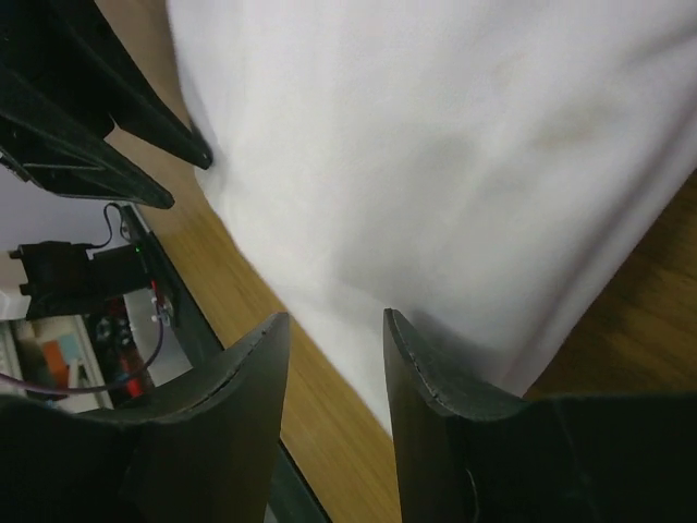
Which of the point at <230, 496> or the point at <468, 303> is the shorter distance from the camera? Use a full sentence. In the comparison between the point at <230, 496> and the point at <468, 303>, the closer to the camera is the point at <230, 496>.
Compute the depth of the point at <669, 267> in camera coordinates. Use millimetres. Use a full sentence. By my estimate, the point at <669, 267> is 95 mm from the camera.
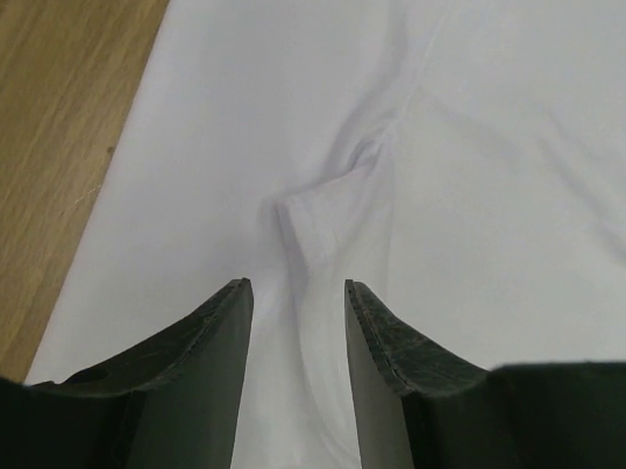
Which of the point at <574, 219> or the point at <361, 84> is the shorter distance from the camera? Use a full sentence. In the comparison between the point at <574, 219> and the point at <361, 84>, the closer to the camera is the point at <361, 84>.
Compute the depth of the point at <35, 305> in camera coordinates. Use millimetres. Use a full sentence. By my estimate, the point at <35, 305> is 192 mm from the camera.
